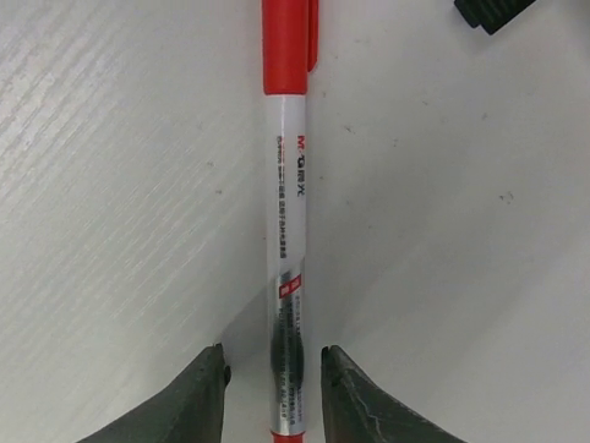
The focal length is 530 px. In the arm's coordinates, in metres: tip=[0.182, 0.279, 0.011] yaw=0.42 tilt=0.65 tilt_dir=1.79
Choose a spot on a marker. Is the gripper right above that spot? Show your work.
Marker: at (285, 260)
Spot straight below the gripper: (271, 354)
Error right in the image ≈ 0.004 m
Error up in the image ≈ 0.028 m
Image right, in the arm's axes = (cos(yaw), sin(yaw)) = (cos(0.42), sin(0.42)) = (0.913, 0.408)
Image up, in the arm's axes = (-sin(yaw), cos(yaw)) = (-0.408, 0.913)
Move = error right * image right + error up * image up = 0.004 * (0.913, 0.408) + 0.028 * (-0.408, 0.913) = (-0.008, 0.027) m
Goal = tip + move = (0.182, 0.279) + (-0.008, 0.027) = (0.174, 0.306) m
Distance to move = sqrt((-0.008)^2 + 0.027^2) = 0.028 m
Lined up (within 0.02 m)? 0.028 >= 0.02, so no
